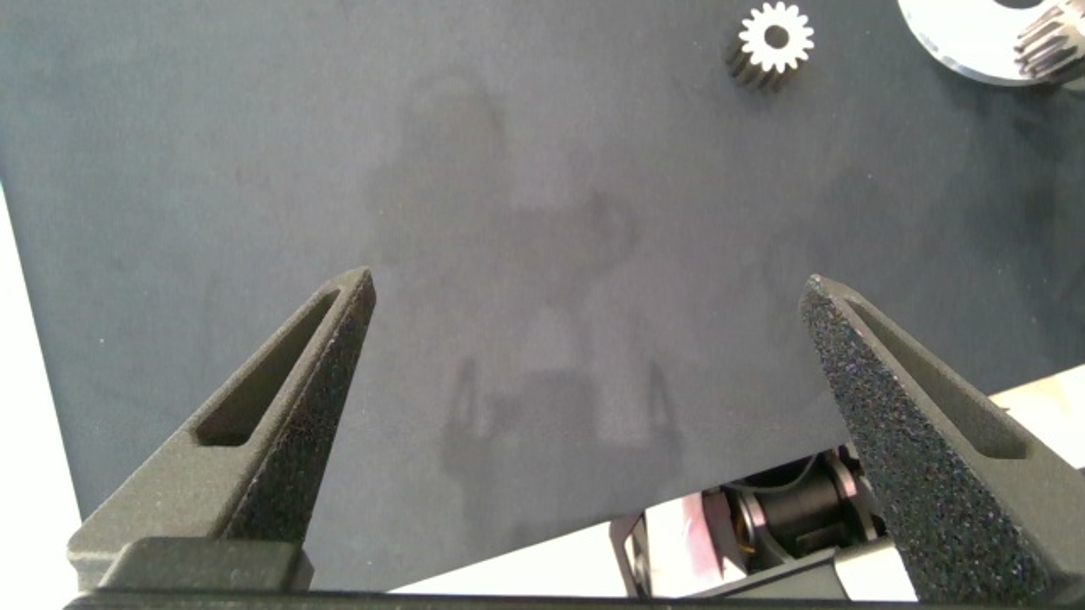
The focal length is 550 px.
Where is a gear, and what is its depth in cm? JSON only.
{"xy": [770, 48], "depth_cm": 31.4}
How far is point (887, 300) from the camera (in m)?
0.33
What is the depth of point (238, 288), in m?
0.33
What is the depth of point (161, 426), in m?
0.32
